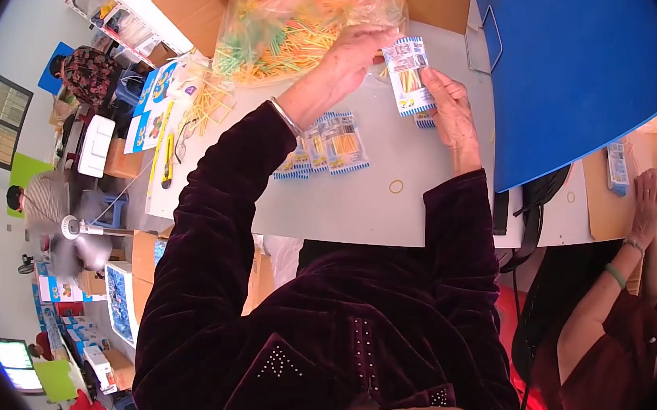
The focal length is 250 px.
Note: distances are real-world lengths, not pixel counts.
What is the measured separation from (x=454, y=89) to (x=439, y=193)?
0.472ft

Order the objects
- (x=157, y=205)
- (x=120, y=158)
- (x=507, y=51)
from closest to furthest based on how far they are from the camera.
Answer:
(x=507, y=51)
(x=157, y=205)
(x=120, y=158)

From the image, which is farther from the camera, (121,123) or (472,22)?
(121,123)

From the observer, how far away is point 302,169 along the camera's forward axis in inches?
15.75

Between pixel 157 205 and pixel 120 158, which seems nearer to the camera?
pixel 157 205

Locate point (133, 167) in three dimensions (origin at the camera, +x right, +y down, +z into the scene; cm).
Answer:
(-152.4, -26.2, 144.2)

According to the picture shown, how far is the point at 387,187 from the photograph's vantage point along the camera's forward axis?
0.376 m

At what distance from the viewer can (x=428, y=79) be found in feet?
0.868

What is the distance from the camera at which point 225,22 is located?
1.263 ft

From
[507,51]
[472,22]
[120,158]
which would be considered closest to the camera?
[507,51]

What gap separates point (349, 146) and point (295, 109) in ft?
0.510

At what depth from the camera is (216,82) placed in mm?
496

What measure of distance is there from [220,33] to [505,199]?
0.656 meters

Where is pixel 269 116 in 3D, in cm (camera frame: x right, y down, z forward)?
(-6.6, -9.8, 25.2)

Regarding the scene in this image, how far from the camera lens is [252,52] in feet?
1.365

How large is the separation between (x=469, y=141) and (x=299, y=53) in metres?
0.386

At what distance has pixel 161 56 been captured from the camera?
1415mm

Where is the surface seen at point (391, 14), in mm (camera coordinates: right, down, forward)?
(116, -350, 337)

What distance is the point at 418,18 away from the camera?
0.353 m

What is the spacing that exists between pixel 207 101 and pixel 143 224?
154.9cm

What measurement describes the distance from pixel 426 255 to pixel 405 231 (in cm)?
5.0

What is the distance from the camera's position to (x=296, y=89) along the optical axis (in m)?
0.247

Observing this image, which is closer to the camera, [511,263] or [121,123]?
[511,263]
